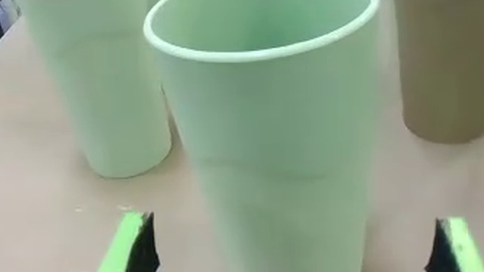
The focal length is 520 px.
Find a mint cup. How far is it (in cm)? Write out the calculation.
Position in the image: (282, 226)
Edges: (185, 146), (374, 144)
Apparent span = √((374 - 185)² + (146 - 144)²) = 189 px
Physical span ≈ 7.4 cm
Depth = focal length · physical span / apparent span = 520 · 7.4 / 189 = 20.4 cm
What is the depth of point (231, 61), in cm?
15.7
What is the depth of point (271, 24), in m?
0.241
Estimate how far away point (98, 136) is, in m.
0.348
